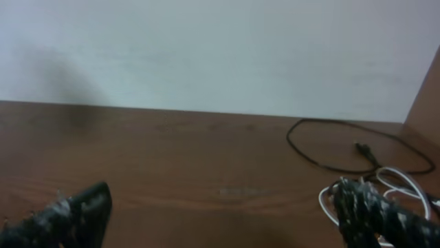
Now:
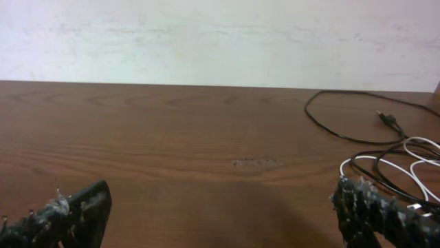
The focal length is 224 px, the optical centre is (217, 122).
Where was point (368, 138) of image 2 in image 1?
[345, 167]
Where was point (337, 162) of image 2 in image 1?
[316, 191]
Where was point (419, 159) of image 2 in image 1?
[391, 188]
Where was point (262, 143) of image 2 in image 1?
[245, 171]
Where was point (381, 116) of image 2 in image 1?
[357, 145]
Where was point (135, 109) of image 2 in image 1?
[120, 133]
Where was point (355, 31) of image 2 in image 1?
[331, 66]
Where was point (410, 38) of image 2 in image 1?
[379, 75]
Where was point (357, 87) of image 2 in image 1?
[335, 116]
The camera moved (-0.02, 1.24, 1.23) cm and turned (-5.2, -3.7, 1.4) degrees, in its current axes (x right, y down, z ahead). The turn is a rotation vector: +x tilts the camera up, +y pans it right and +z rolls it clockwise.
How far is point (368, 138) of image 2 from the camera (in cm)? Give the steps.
In image 1: (345, 167)
Lens distortion: small
Corrected for the turn = (345, 167) rotated by (5.2, 3.7, -1.4) degrees = (364, 144)
Shift in y = 144 - 138 = 6 px, too small to triangulate
Depth ~ 41.5 cm
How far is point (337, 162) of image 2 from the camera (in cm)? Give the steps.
In image 1: (316, 191)
Lens distortion: small
Corrected for the turn = (316, 191) rotated by (5.2, 3.7, -1.4) degrees = (333, 168)
Shift in y = 168 - 162 = 6 px, too small to triangulate
Depth ~ 35.9 cm
